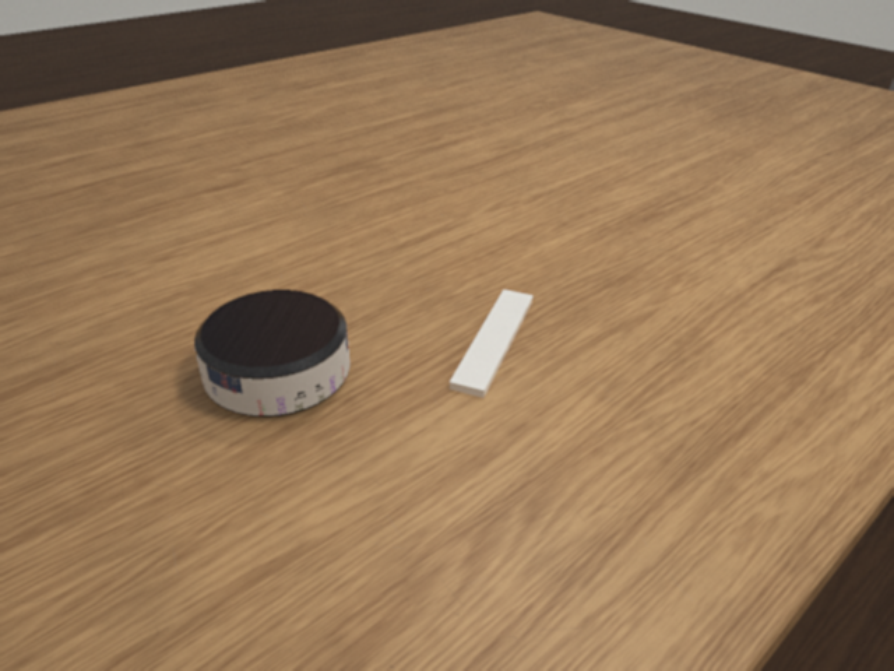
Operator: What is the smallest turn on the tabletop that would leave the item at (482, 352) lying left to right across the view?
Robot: around 70 deg
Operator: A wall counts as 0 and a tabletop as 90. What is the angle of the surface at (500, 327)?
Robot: around 90 deg
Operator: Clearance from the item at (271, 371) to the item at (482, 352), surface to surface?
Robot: around 60mm
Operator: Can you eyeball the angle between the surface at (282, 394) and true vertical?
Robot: around 0 deg
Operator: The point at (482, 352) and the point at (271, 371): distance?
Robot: around 130mm
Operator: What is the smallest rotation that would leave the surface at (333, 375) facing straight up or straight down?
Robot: around 90 deg
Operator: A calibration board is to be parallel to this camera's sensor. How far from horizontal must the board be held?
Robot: around 54 deg
